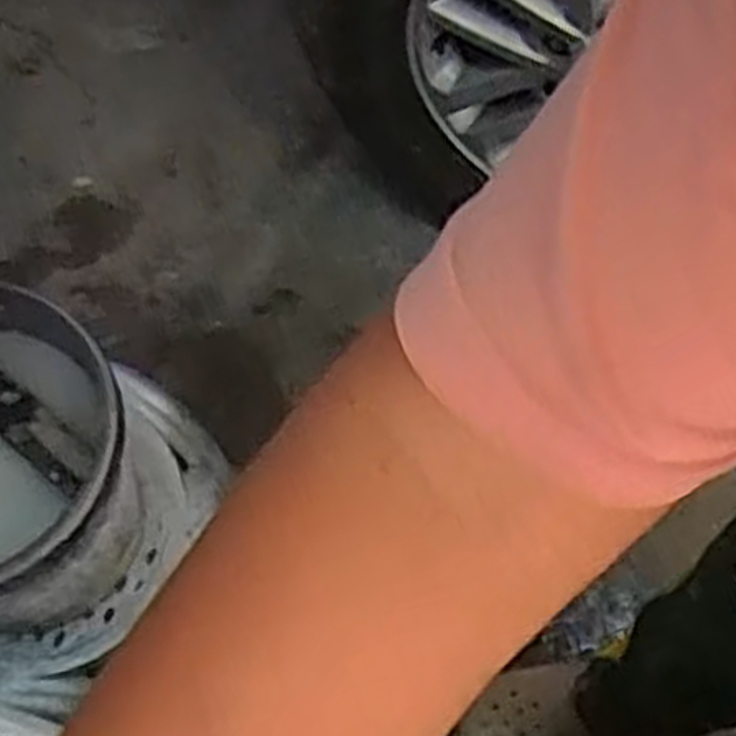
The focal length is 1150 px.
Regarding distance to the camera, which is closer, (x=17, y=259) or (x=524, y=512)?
(x=524, y=512)

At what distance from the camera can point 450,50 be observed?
1.408m

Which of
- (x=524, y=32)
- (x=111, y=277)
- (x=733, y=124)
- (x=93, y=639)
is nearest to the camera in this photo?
(x=733, y=124)

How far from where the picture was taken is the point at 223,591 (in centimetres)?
30.0

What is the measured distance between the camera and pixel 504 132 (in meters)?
1.500

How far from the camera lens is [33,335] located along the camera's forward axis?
2.916 ft

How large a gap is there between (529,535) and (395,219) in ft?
4.838

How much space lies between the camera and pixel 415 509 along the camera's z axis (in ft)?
0.962

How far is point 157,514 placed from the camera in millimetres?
1022

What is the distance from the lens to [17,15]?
75.96 inches

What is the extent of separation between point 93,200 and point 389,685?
1610 mm

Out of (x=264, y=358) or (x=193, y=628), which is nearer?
(x=193, y=628)

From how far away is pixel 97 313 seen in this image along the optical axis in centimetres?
169.1

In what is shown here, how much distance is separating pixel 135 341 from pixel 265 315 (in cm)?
20.6

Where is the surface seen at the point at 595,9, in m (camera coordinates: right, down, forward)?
(0.248, -0.392, 1.252)

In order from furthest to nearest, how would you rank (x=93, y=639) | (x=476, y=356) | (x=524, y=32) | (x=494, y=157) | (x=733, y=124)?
(x=494, y=157) > (x=524, y=32) > (x=93, y=639) > (x=476, y=356) > (x=733, y=124)

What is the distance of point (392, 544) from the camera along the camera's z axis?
11.58 inches

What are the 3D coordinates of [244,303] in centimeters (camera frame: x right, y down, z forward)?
(-18.9, -9.8, 175.0)

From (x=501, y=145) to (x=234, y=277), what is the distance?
0.465m

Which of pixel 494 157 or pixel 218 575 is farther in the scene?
pixel 494 157

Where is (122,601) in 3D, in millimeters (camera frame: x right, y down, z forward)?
(-216, 206, 1008)

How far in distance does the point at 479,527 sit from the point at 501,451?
21mm

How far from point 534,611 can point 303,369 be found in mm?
1563
